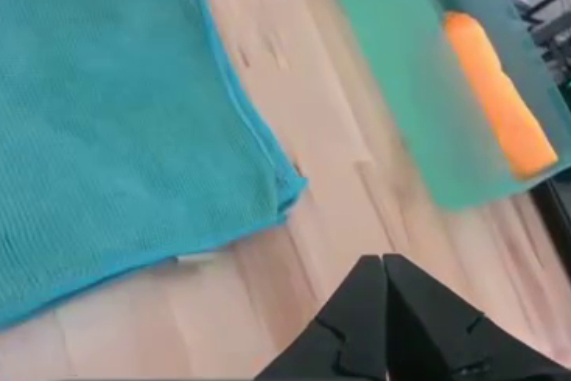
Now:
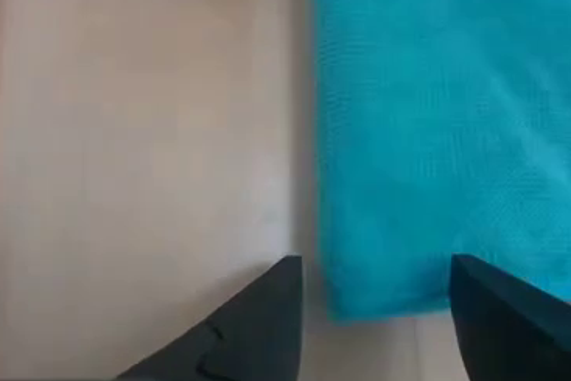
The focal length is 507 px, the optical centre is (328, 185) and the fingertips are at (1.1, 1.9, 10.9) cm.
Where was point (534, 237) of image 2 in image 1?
[120, 234]
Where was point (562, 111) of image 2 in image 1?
[124, 142]
